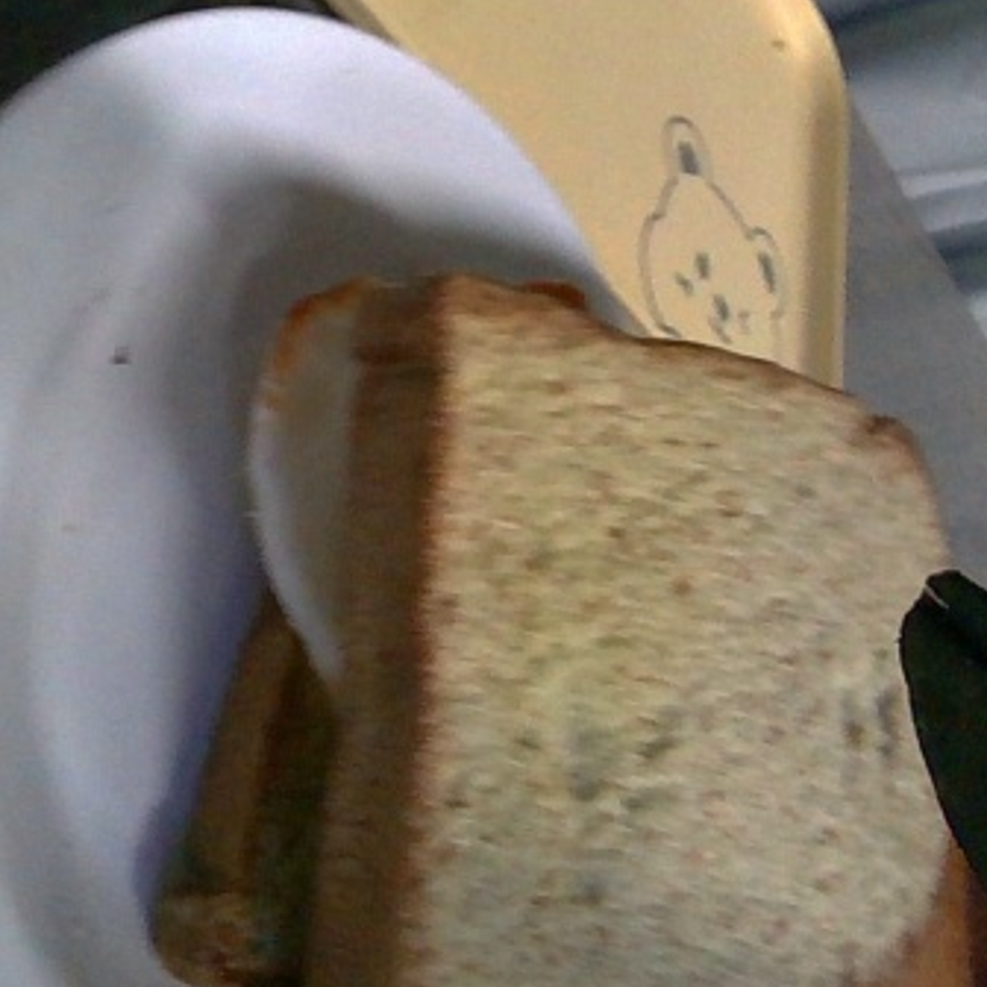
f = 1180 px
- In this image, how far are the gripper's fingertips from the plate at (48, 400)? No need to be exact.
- 8 cm
